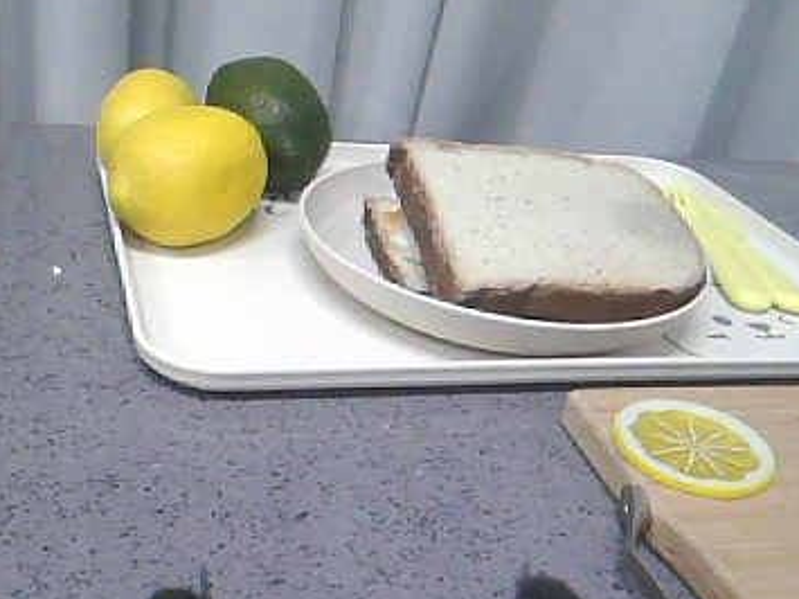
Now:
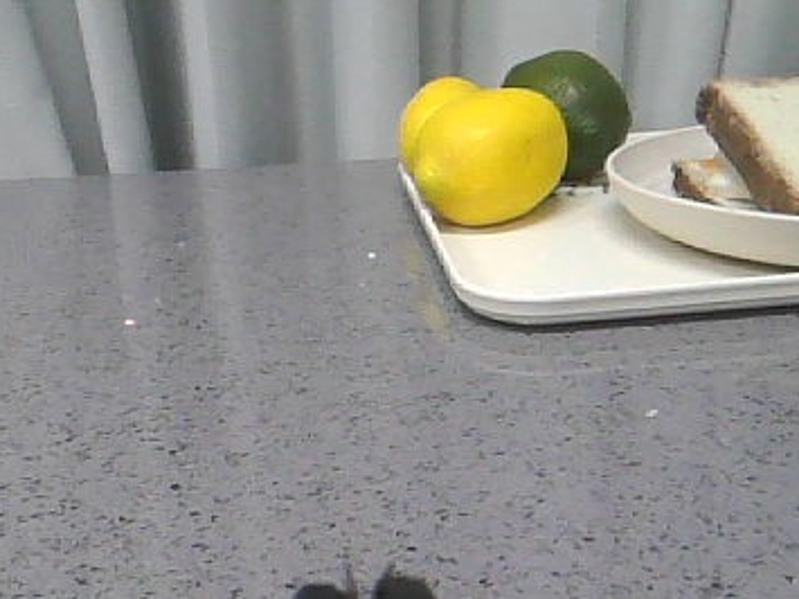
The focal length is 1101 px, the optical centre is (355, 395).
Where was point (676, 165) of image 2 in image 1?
[367, 202]
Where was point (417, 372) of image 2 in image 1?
[85, 445]
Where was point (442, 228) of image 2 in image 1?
[134, 248]
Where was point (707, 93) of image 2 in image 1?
[397, 150]
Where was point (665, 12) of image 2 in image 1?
[378, 17]
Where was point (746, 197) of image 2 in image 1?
[420, 262]
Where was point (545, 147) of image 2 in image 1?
[242, 179]
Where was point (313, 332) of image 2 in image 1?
out of view
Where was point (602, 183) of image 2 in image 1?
[299, 200]
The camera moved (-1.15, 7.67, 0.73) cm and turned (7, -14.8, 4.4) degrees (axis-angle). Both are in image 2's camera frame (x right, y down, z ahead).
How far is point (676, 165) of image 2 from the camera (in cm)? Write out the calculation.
Match in image 1: (367, 202)
Lens distortion: small
With the camera's turn undone = (367, 202) rotated by (-7, 14.8, -4.4) degrees = (646, 323)
Parallax in y = 323 − 165 = 158 px
Pixels from centre = 323 − 395 = -72 px
Depth = (focal length × move down − pixels from centre × move ahead) / parallax = (1101 × 7.67 − (-72) × 0.73) / 158 = (8444.67 − (-52.56)) / 158 = 8497.23 / 158 = 53.8 cm
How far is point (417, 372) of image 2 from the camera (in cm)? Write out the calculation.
Match in image 1: (85, 445)
Lens distortion: small
With the camera's turn undone = (85, 445) rotated by (-7, 14.8, -4.4) degrees = (383, 588)
Parallax in y = 588 − 372 = 216 px
Pixels from centre = 588 − 395 = 193 px
Depth = (focal length × move down − pixels from centre × move ahead) / parallax = (1101 × 7.67 − 193 × 0.73) / 216 = (8444.67 − 140.89) / 216 = 8303.78 / 216 = 38.4 cm
